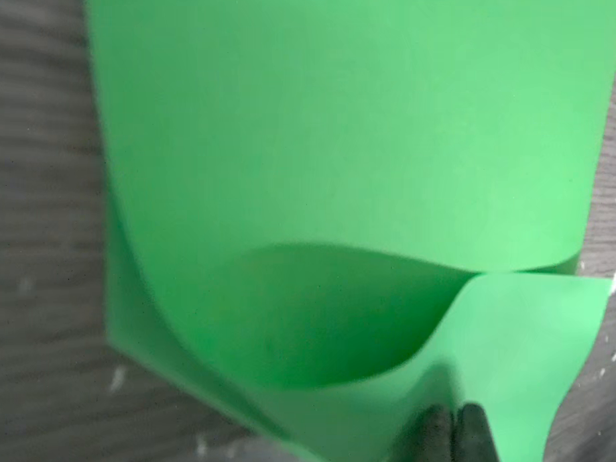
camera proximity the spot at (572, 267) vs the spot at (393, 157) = The spot at (393, 157)
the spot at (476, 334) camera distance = 9.1 centimetres
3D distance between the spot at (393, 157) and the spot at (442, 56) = 1.7 centimetres
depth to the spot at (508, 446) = 10.7 centimetres
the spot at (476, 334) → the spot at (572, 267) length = 3.8 centimetres
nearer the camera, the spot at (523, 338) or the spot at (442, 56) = The spot at (442, 56)
